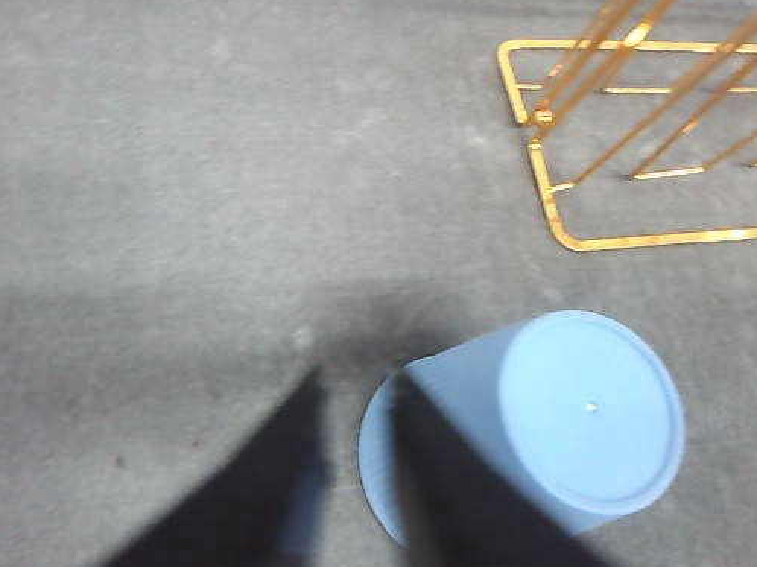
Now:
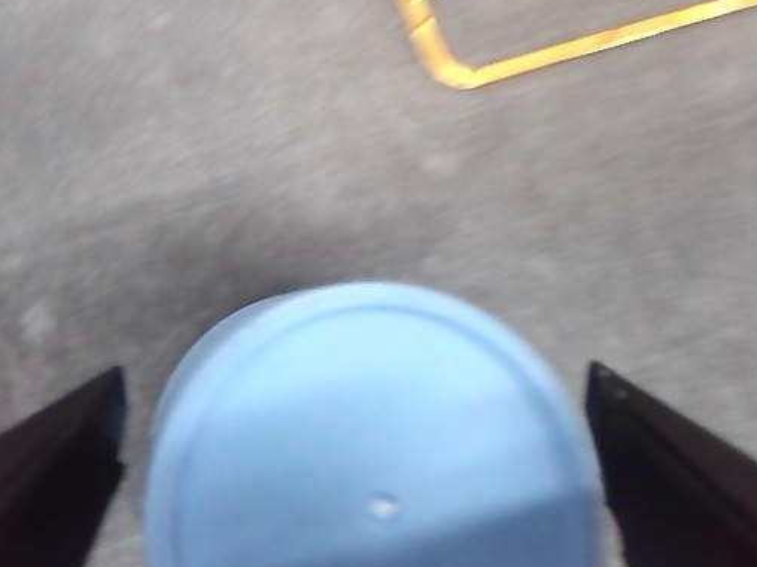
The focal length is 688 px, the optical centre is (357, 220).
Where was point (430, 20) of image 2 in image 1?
[554, 205]
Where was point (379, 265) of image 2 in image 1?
hidden
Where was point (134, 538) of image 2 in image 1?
[343, 488]
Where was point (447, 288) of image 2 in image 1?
hidden
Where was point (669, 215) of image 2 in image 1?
[693, 359]
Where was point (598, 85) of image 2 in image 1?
[654, 267]
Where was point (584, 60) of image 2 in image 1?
[647, 249]
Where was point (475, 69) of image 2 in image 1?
[578, 240]
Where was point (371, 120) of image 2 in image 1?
[512, 259]
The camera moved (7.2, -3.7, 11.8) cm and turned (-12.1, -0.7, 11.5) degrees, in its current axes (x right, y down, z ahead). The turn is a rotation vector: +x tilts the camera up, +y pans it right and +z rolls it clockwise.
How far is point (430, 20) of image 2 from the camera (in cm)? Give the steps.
Same point in image 1: (554, 205)
Lens distortion: small
With the camera's turn undone = (554, 205) rotated by (12.1, 0.7, -11.5) degrees = (548, 15)
Disparity in x = 548 − 430 = 118 px
Pixels from centre = 548 − 357 = 191 px
Depth = (focal length × move right − pixels from centre × move ahead) ÷ disparity = (688 × 7.2 − 191 × 11.8) ÷ 118 = (4953.6 − 2253.8) ÷ 118 = 2699.8 ÷ 118 = 22.9 cm
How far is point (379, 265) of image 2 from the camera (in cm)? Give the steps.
Same point in image 1: hidden, so can't triangulate
Depth ≈ 20.7 cm
